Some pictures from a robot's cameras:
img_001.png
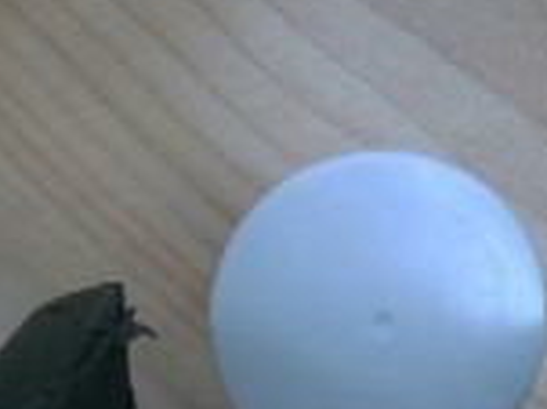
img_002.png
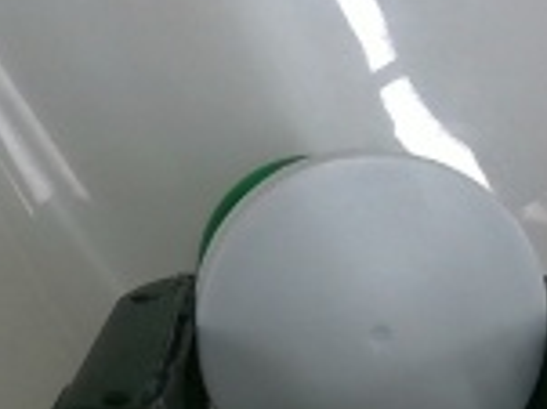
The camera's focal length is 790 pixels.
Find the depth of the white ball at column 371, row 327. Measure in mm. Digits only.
88
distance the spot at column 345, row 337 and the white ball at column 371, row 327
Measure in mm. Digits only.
3
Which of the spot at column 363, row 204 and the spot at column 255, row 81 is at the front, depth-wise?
spot at column 363, row 204
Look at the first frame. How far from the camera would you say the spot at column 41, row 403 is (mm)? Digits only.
71
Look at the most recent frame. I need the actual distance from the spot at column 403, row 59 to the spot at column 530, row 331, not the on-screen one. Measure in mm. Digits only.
90
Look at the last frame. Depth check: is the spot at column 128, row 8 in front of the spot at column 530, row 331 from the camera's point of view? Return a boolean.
false
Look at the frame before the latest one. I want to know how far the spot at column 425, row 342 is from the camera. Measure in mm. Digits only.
89
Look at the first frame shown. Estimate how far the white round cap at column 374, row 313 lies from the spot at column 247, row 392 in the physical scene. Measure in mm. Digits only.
17
